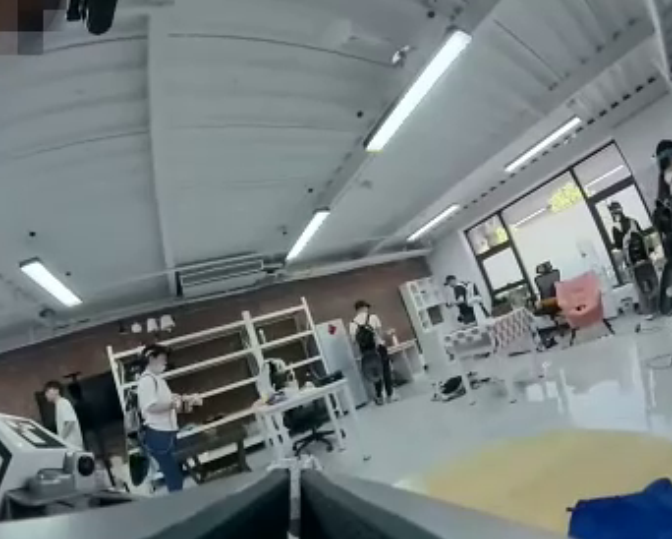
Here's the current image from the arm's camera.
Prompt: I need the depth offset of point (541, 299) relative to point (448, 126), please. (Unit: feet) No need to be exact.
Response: Estimated 5 feet.

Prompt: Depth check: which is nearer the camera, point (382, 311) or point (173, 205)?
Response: Point (173, 205) is nearer.

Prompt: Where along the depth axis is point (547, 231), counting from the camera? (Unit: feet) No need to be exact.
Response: Around 16 feet.

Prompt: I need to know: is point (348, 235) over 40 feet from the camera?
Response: No.

